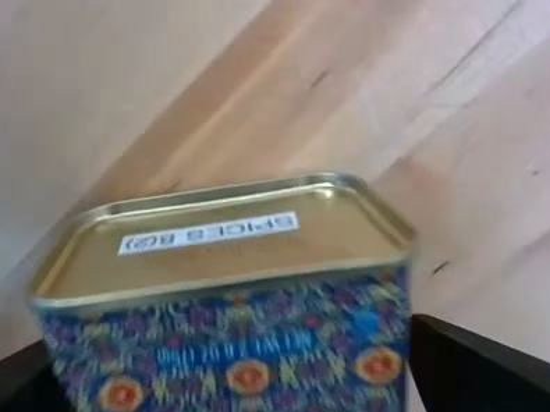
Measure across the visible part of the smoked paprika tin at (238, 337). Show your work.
Physical size ≈ 6.0 cm
Edges: (43, 337), (410, 337)
Size in the image = 410 - 43 = 367 px
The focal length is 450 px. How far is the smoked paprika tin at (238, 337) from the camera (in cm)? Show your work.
Distance = focal length × physical size / size in the image = 450 × 6.0 / 367 = 7.4 cm
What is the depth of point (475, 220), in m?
0.112
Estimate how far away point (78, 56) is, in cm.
9.2
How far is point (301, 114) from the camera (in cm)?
9.9
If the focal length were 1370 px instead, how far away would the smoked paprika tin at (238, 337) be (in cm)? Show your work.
Distance = focal length × physical size / size in the image = 1370 × 6.0 / 367 = 22.4 cm
